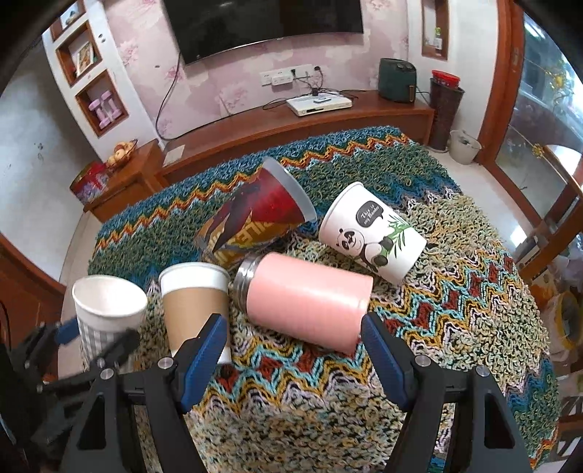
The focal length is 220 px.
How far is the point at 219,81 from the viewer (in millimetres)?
980

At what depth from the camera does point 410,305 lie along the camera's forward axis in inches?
7.70

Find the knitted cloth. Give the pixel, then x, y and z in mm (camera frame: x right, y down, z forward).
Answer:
(456, 309), at (165, 54, 183)

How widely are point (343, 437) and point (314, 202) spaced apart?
26.4 centimetres

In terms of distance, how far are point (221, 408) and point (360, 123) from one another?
132.1 cm

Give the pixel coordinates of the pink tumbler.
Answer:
(306, 298)

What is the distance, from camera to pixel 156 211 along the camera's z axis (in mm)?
334

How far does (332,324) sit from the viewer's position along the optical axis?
14.9 centimetres

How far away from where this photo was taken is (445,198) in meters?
0.26

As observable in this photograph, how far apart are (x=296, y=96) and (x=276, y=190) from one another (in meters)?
1.39

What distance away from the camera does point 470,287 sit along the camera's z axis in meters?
0.19

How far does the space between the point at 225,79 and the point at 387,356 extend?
1489 millimetres

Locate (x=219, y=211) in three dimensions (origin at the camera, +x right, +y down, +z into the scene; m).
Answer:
(-0.076, -0.046, 0.214)

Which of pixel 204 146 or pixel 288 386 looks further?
pixel 204 146

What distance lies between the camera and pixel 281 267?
0.17m

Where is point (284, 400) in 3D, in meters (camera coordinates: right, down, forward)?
(-0.009, 0.128, 0.171)

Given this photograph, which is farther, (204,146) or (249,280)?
(204,146)

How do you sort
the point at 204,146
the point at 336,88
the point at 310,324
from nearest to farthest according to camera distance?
1. the point at 310,324
2. the point at 204,146
3. the point at 336,88

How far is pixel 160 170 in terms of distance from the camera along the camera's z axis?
3.287 ft
